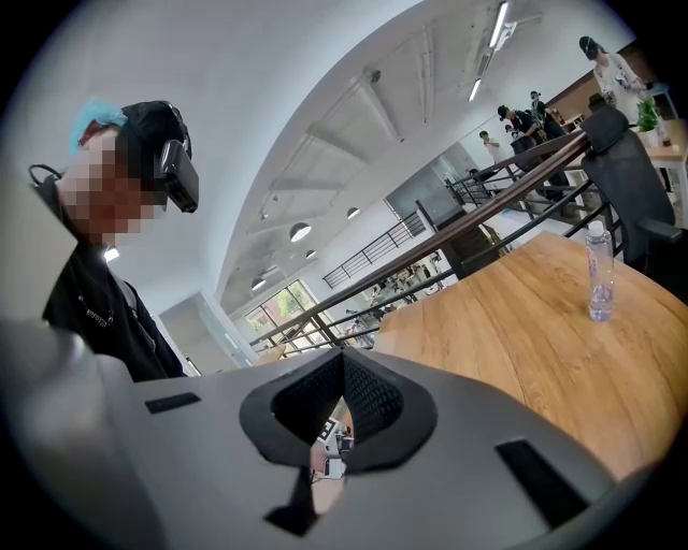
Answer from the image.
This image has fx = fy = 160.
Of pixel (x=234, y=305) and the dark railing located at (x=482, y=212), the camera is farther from pixel (x=234, y=305).
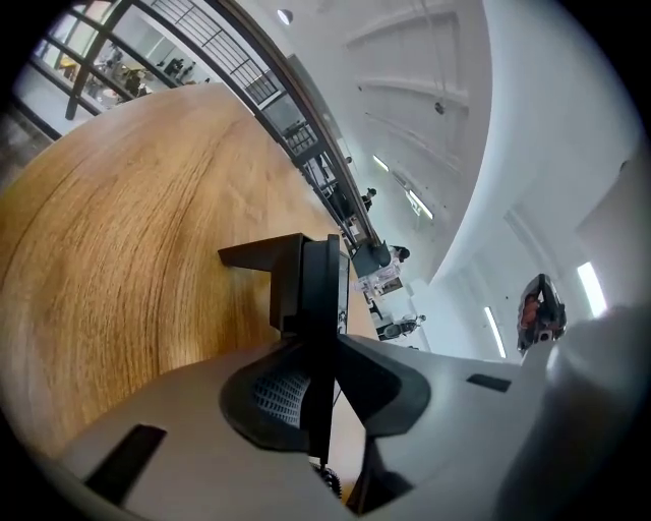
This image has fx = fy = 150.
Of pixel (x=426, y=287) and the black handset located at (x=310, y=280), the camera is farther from pixel (x=426, y=287).
